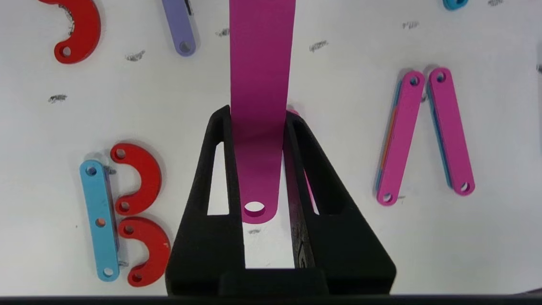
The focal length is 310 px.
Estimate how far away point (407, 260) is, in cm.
32.1
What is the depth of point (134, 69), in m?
0.276
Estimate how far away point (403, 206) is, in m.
0.311
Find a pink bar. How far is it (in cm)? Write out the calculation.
Pixel: (403, 117)
Edge pixels: (383, 205), (415, 71)
Span in pixels = √((415 − 383)² + (205 − 71)²) = 138 px
Actual span ≈ 13.0 cm
Distance = focal length × actual span ÷ span in pixels = 310 × 13.0 ÷ 138 = 29.2 cm
